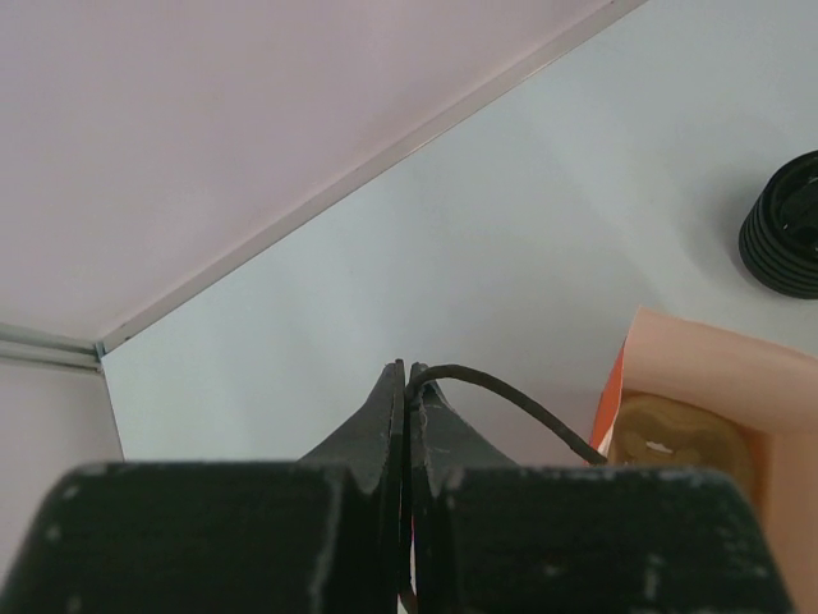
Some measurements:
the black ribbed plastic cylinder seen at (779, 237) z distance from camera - 33.4 cm.
